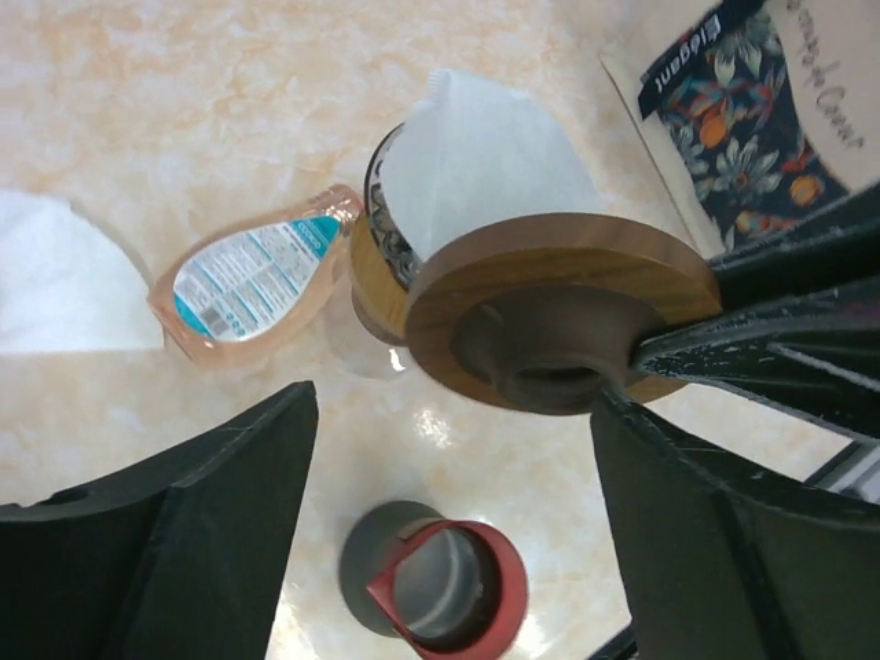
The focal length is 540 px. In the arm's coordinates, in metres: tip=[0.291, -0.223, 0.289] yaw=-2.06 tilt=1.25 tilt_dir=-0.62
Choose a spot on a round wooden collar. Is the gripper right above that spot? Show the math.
Round wooden collar: at (550, 316)
Where the gripper would land: (323, 480)
Offset right in the image ≈ 0.025 m
Offset up in the image ≈ 0.023 m
Image right, in the arm's axes = (cos(yaw), sin(yaw)) = (cos(-2.06), sin(-2.06)) = (-0.470, -0.883)
Image up, in the arm's axes = (-sin(yaw), cos(yaw)) = (0.883, -0.470)
Move = offset right × image right + offset up × image up = 0.025 × (-0.470, -0.883) + 0.023 × (0.883, -0.470) = (0.009, -0.033) m
New position = tip + move = (0.291, -0.223) + (0.009, -0.033) = (0.300, -0.256) m
Distance to move = √(0.009² + (-0.033)²) = 0.034 m
Lined up (within 0.02 m)? 0.034 ≥ 0.02, so no
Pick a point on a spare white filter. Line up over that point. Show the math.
Spare white filter: at (62, 289)
Where the gripper would land: (323, 480)
Offset right in the image ≈ -0.186 m
Offset up in the image ≈ 0.117 m
Image right, in the arm's axes = (cos(yaw), sin(yaw)) = (cos(-2.06), sin(-2.06)) = (-0.470, -0.883)
Image up, in the arm's axes = (-sin(yaw), cos(yaw)) = (0.883, -0.470)
Move = offset right × image right + offset up × image up = -0.186 × (-0.470, -0.883) + 0.117 × (0.883, -0.470) = (0.191, 0.109) m
New position = tip + move = (0.291, -0.223) + (0.191, 0.109) = (0.482, -0.114) m
Distance to move = √(0.191² + 0.109²) = 0.220 m
Lined up to begin with (within 0.02 m)? 0.220 ≥ 0.02, so no
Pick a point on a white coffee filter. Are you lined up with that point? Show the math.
White coffee filter: at (481, 158)
Where the gripper would land: (323, 480)
Offset right in the image ≈ 0.039 m
Offset up in the image ≈ 0.139 m
Image right, in the arm's axes = (cos(yaw), sin(yaw)) = (cos(-2.06), sin(-2.06)) = (-0.470, -0.883)
Image up, in the arm's axes = (-sin(yaw), cos(yaw)) = (0.883, -0.470)
Move = offset right × image right + offset up × image up = 0.039 × (-0.470, -0.883) + 0.139 × (0.883, -0.470) = (0.104, -0.100) m
New position = tip + move = (0.291, -0.223) + (0.104, -0.100) = (0.395, -0.323) m
Distance to move = √(0.104² + (-0.100)²) = 0.144 m
Lined up (within 0.02 m)? 0.144 ≥ 0.02, so no
